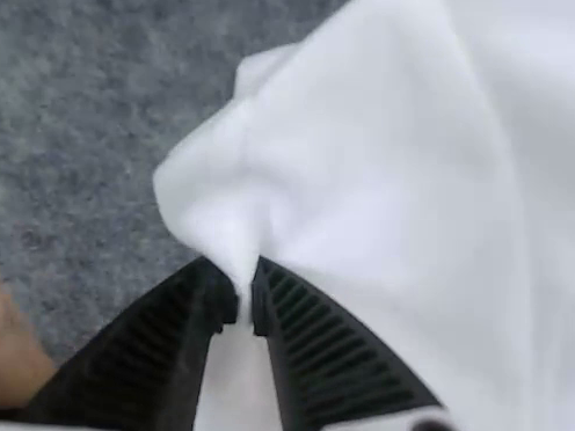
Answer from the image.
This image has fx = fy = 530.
the spot at pixel [303, 102] distance from the spot at pixel [72, 115] (cm) = 5
camera range to the white shirt located at [422, 154] (cm) = 11
the spot at pixel [303, 102] depth (cm) = 10
camera range to the spot at pixel [104, 264] (cm) = 12
the spot at pixel [355, 163] distance to camera (cm) = 11
depth of the spot at pixel [381, 37] (cm) = 10
depth to the spot at pixel [72, 115] (cm) = 11
